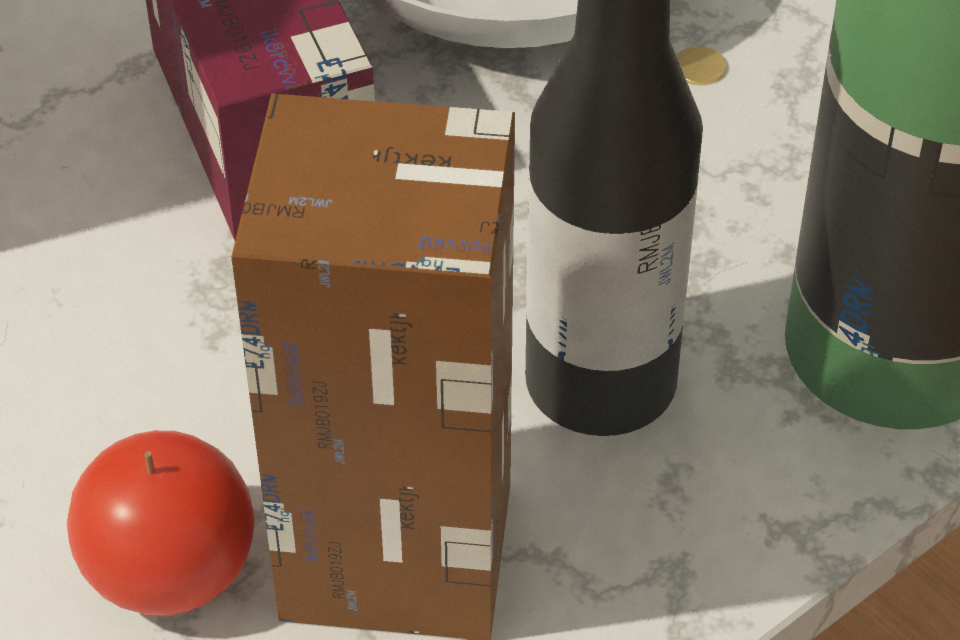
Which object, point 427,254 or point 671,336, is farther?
point 671,336

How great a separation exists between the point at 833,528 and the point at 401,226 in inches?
9.96

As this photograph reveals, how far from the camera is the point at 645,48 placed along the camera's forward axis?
73.5cm

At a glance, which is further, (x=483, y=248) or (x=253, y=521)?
(x=253, y=521)

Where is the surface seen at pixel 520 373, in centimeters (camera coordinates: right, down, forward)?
(1.6, 2.1, 88.7)

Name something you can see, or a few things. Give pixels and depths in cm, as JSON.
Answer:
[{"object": "coin", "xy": [701, 65], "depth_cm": 99.8}]

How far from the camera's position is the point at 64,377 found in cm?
88.7

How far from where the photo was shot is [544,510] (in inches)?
33.25

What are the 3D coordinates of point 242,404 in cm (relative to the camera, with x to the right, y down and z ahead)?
(-9.3, 3.3, 87.8)

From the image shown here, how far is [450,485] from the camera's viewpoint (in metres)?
0.74

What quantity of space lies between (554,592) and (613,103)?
0.19 meters

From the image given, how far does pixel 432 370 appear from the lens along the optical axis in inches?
27.26

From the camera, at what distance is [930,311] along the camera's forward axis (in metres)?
0.81

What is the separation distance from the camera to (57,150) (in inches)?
38.10

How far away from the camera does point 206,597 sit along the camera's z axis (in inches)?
31.20

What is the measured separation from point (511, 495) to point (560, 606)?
5.3 cm

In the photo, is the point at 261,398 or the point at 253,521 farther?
the point at 253,521

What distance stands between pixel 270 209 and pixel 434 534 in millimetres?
144
